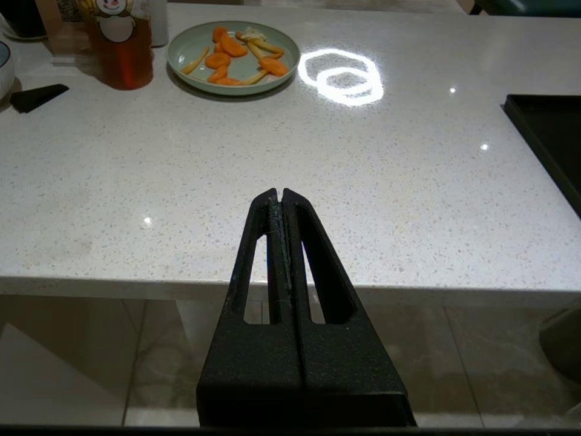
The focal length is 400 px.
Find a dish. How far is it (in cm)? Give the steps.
Location: (190, 44)
Endpoints: (167, 58), (299, 58)
Size in pixels = 299 - 167 = 132 px
Actual size: about 19.9 cm
Distance from the camera = focal length * actual size / size in pixels = 400 * 19.9 / 132 = 60.3 cm
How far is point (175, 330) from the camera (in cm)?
123.7
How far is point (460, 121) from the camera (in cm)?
53.7
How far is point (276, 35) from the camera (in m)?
0.637
